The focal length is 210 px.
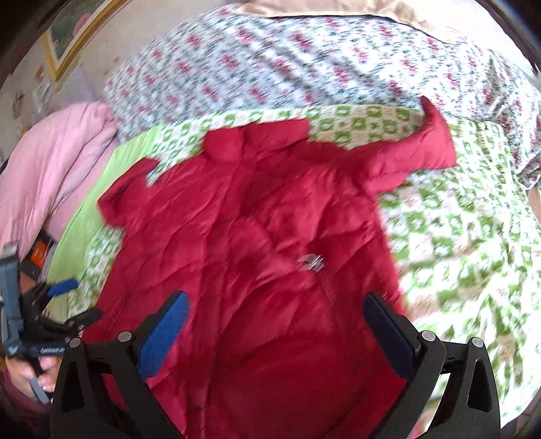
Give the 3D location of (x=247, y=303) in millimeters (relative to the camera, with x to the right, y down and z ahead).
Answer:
(-28, 74, 206)

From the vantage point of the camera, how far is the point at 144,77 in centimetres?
41.5

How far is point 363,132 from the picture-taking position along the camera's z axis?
0.428 m

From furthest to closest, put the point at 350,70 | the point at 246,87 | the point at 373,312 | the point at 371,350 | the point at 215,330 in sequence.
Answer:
1. the point at 246,87
2. the point at 350,70
3. the point at 215,330
4. the point at 371,350
5. the point at 373,312

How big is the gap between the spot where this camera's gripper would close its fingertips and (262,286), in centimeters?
8.6

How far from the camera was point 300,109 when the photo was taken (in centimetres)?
49.2

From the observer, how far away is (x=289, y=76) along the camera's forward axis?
416 millimetres

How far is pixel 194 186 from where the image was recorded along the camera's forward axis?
1.133 feet

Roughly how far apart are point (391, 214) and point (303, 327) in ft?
0.737

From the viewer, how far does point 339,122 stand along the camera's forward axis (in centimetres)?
45.4

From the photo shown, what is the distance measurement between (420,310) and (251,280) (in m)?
0.208

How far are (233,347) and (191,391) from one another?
0.257 ft

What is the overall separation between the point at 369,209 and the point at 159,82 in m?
0.651

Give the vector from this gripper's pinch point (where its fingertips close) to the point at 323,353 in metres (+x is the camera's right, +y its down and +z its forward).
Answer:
(0.045, 0.078, 0.038)

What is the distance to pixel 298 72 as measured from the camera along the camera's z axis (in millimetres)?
404

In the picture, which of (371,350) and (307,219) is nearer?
(371,350)

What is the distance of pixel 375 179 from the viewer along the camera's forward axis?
0.253 meters

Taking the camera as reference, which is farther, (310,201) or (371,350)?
(310,201)

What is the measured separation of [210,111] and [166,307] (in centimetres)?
60.3

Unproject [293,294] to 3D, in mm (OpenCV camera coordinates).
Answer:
(20, 63, 198)

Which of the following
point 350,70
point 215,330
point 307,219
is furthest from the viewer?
point 350,70

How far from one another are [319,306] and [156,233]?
0.245 metres

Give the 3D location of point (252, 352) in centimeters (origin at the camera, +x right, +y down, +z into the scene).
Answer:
(-2.1, 11.9, 18.0)

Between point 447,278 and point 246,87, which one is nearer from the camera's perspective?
point 447,278

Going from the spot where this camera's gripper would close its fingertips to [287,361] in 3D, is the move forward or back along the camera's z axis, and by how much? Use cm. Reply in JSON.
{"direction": "forward", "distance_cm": 3.8}

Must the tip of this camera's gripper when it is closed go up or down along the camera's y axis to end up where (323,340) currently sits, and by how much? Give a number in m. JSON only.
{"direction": "down", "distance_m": 0.066}

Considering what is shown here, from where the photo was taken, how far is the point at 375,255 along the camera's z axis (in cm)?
19.2
